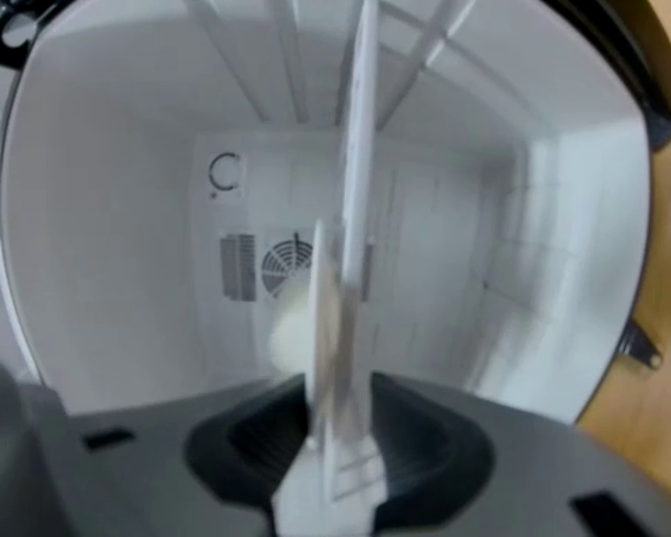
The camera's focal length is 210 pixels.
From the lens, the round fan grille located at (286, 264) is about 241 mm away.
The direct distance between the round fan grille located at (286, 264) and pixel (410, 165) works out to 189 mm.
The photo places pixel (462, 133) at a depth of 176 mm.
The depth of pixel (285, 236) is 239 mm.
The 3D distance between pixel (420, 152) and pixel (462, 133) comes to 57 mm.
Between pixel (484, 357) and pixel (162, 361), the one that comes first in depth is pixel (162, 361).
